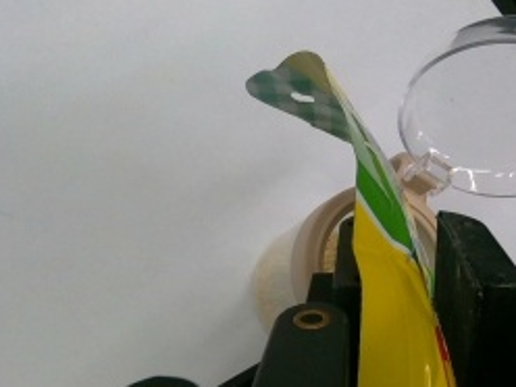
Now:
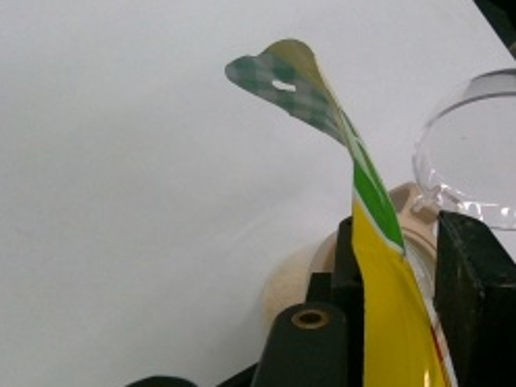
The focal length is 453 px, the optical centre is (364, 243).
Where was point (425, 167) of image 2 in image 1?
[412, 129]
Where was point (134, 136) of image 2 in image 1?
[117, 114]
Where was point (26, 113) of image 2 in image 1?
[4, 91]
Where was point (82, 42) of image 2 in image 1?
[61, 19]
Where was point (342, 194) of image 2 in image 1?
[334, 171]
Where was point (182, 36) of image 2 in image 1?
[165, 12]
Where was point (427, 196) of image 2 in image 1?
[418, 164]
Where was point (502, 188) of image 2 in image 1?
[494, 151]
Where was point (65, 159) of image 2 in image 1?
[46, 138]
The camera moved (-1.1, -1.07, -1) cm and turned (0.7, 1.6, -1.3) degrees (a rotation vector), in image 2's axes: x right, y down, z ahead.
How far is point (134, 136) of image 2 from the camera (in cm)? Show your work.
Same point in image 1: (117, 114)
Lens distortion: small
With the camera's turn undone = (117, 114) rotated by (-0.7, -1.6, 1.3) degrees = (104, 112)
Shift in x = 104 - 134 = -30 px
Pixels from centre = 104 - 364 = -260 px
Depth = (focal length × move right - pixels from centre × move ahead) / shift = (453 × (-1.1) - (-260) × (-1)) / (-30) = (-498.3 - 260) / (-30) = -758.3 / (-30) = 25.3 cm
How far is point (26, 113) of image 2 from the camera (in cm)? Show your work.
Same point in image 1: (4, 91)
Lens distortion: small
With the camera's turn undone = (4, 91) rotated by (-0.7, -1.6, 1.3) degrees = (-12, 85)
Shift in x = -12 - 26 = -38 px
Pixels from centre = -12 - 364 = -376 px
Depth = (focal length × move right - pixels from centre × move ahead) / shift = (453 × (-1.1) - (-376) × (-1)) / (-38) = (-498.3 - 376) / (-38) = -874.3 / (-38) = 23.0 cm
